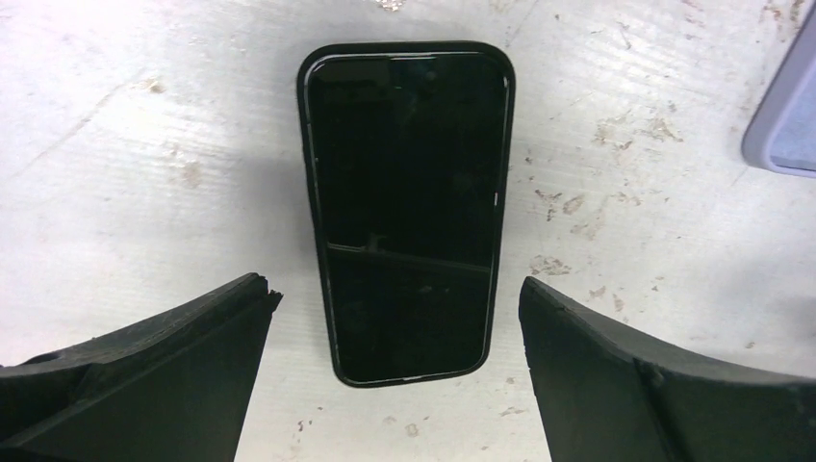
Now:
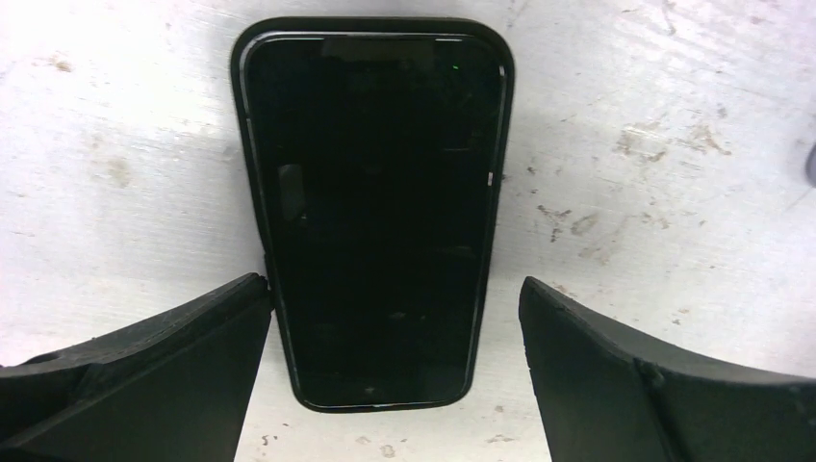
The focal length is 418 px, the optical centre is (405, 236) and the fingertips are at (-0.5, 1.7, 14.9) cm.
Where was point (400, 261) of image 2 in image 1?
[427, 241]
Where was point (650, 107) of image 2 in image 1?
[618, 105]
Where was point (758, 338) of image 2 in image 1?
[723, 300]
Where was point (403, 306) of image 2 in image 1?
[430, 281]
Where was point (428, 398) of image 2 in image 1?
[451, 369]
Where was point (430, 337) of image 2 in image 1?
[452, 310]
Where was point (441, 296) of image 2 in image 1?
[461, 271]
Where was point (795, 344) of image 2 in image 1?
[753, 303]
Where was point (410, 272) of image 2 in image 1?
[435, 251]
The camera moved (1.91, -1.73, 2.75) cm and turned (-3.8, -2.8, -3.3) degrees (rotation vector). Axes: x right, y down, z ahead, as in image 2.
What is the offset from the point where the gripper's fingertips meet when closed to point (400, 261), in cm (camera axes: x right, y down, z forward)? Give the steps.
In image 1: (427, 241)
Lens distortion: small
With the camera's turn undone = (427, 241) rotated by (3.8, 2.8, 3.3) degrees = (448, 215)
Disparity in x = 448 - 400 = 48 px
Pixels from centre = 448 - 405 = 43 px
Depth = (focal length × move right - pixels from centre × move ahead) / disparity = (418 × 1.91 - 43 × 2.75) / 48 = (798.38 - 118.25) / 48 = 680.13 / 48 = 14.2 cm
Right of the camera = (x - centre x) × depth / focal length = (400 - 405) × 14.2 / 418 = -0.2 cm
Down from the camera = (y - centre y) × depth / focal length = (261 - 236) × 14.2 / 418 = 0.8 cm
From the fingertips = (right, down, depth) - fingertips = (-0.2, 0.8, 14.2) - (-0.5, 1.7, 14.9) = (0.3, -0.9, -0.7) cm
Would closing now pinch that exact spot? maybe
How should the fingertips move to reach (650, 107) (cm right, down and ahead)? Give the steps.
In image 1: (618, 105)
Lens distortion: small
With the camera's turn undone = (618, 105) rotated by (3.8, 2.8, 3.3) degrees = (658, 84)
Disparity in y = 84 - 107 = -23 px
Pixels from centre = 84 - 236 = -152 px
Depth = (focal length × move down - pixels from centre × move ahead) / disparity = (418 × (-1.73) - (-152) × 2.75) / (-23) = (-723.14 - (-418)) / (-23) = -305.14 / (-23) = 13.3 cm
Right of the camera = (x - centre x) × depth / focal length = (650 - 405) × 13.3 / 418 = 7.8 cm
Down from the camera = (y - centre y) × depth / focal length = (107 - 236) × 13.3 / 418 = -4.1 cm
From the fingertips = (right, down, depth) - fingertips = (7.8, -4.1, 13.3) - (-0.5, 1.7, 14.9) = (8.3, -5.8, -1.6) cm
Would closing now pinch that exact spot? no
